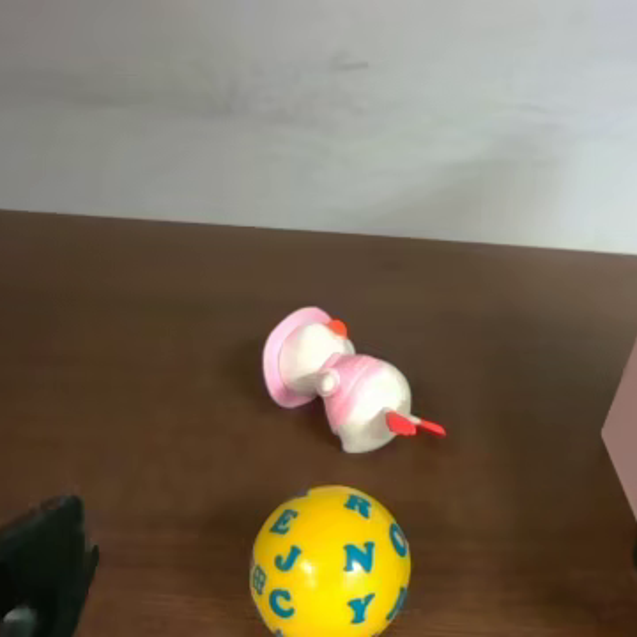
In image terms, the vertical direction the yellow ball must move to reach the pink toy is up.
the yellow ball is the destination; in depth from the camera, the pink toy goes closer
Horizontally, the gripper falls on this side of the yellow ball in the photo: right
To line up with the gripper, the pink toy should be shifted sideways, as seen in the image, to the right.
